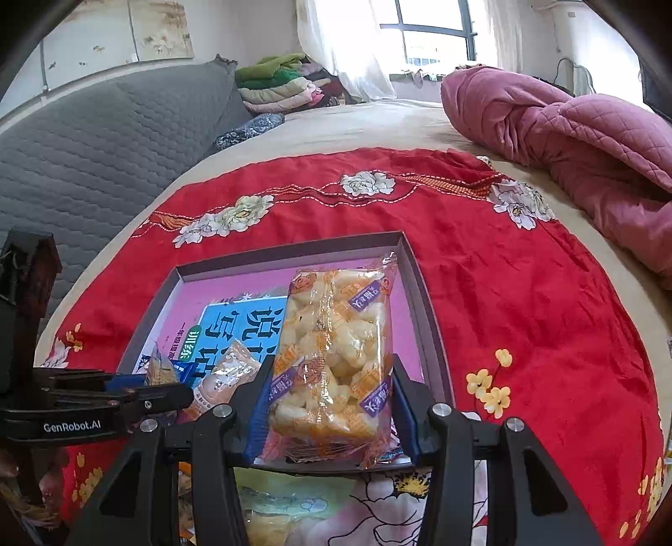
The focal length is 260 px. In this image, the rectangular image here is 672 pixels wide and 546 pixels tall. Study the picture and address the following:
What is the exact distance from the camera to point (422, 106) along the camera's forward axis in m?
1.083

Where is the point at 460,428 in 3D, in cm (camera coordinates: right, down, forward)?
(3.9, 4.2, 6.5)

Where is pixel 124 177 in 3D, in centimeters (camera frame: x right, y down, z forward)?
(-69.6, -38.8, 58.5)

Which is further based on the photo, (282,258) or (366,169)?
(366,169)

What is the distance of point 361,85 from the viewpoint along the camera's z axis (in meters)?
1.840

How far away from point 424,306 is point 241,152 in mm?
915

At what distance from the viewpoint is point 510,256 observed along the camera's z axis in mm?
254

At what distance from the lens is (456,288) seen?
0.765 ft

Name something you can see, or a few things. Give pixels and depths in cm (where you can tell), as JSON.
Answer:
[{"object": "grey headboard", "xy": [105, 139]}, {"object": "yellow puffed-snack bag", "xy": [332, 353], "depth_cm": 9.8}, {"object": "pink quilt", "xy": [567, 139]}]

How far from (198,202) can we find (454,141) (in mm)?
723

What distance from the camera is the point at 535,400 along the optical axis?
142 mm

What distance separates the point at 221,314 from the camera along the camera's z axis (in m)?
0.268

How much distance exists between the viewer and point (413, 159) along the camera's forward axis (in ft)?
1.408

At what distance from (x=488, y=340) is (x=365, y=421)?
162 millimetres

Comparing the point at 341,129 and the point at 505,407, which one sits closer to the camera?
the point at 505,407

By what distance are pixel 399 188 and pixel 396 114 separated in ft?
2.756

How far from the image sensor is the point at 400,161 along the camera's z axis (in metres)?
0.448
